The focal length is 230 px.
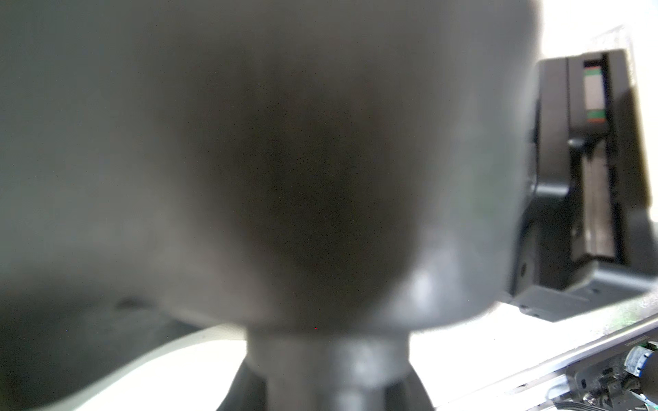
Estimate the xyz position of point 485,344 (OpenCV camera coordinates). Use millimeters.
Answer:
(205, 145, 282)

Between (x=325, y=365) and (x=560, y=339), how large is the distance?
407 mm

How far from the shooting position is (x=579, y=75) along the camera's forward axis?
8.7 centimetres

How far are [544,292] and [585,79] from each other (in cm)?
7.6

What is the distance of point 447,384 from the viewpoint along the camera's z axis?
0.277m

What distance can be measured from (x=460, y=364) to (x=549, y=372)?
116mm

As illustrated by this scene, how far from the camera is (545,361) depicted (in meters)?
0.289

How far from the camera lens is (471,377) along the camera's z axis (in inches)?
11.02

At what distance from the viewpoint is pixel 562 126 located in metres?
0.084

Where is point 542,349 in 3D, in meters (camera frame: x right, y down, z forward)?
(0.284, 0.155, 0.290)

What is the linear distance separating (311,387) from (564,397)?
0.427 meters

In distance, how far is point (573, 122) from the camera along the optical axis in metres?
0.081

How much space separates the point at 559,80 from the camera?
0.294ft

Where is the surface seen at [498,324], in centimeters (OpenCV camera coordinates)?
(22.3, 12.3, 28.4)

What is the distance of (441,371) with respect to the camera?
10.87 inches

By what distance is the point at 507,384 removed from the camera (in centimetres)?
28.2
